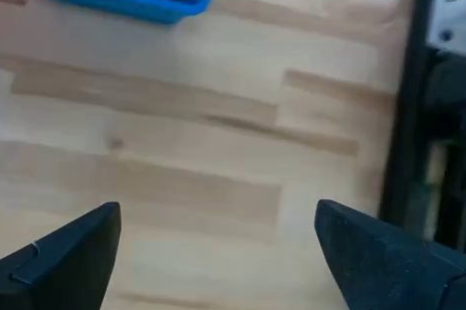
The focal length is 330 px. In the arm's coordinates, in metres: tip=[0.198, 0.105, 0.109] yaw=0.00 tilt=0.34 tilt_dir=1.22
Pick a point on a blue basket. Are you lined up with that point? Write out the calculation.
Blue basket: pixel (133, 2)
Where the gripper would land: (190, 184)
Offset right in the image ~ -0.036 m
Offset up in the image ~ 0.103 m
Image right, in the arm's axes = (cos(yaw), sin(yaw)) = (cos(0.00), sin(0.00)) = (1.000, 0.000)
Image up, in the arm's axes = (-sin(yaw), cos(yaw)) = (0.000, 1.000)
Move = offset right * image right + offset up * image up = -0.036 * (1.000, 0.000) + 0.103 * (0.000, 1.000) = (-0.036, 0.103) m
Target = tip + move = (0.198, 0.105) + (-0.036, 0.103) = (0.162, 0.208) m
Distance to move = sqrt((-0.036)**2 + 0.103**2) = 0.109 m
Lined up (within 0.02 m)? 0.109 >= 0.02, so no
